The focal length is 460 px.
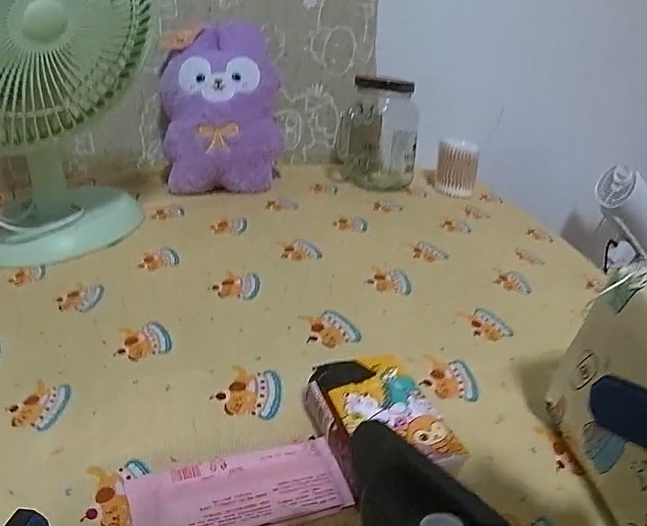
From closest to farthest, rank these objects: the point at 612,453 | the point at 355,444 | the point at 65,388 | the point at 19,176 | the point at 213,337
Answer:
1. the point at 355,444
2. the point at 612,453
3. the point at 65,388
4. the point at 213,337
5. the point at 19,176

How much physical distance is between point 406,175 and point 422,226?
0.122m

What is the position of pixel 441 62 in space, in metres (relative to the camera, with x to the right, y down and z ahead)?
(0.188, -0.312, 0.648)

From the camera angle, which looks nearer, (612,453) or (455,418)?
(612,453)

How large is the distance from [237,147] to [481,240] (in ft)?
0.907

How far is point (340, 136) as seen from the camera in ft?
1.947

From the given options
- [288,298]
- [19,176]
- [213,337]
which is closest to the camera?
[213,337]

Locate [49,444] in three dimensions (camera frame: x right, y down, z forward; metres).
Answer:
(-0.135, 0.085, 0.187)

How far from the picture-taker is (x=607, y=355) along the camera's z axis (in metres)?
0.195

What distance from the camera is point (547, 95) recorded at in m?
0.715

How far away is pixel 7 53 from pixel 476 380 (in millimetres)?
373

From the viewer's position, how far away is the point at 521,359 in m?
0.292

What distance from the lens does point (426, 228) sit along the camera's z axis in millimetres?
478

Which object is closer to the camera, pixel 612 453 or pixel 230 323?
pixel 612 453

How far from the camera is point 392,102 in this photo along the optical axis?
21.03 inches

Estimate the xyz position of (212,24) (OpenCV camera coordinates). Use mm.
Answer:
(-121, -315, 531)

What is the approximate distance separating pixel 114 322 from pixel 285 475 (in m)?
0.170

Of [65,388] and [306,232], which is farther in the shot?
[306,232]

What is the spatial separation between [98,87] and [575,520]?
429 mm

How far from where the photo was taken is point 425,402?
20.8cm

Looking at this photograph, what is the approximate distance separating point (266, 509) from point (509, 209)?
532 millimetres

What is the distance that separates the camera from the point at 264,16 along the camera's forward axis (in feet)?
1.819

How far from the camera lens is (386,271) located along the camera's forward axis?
37.8 centimetres
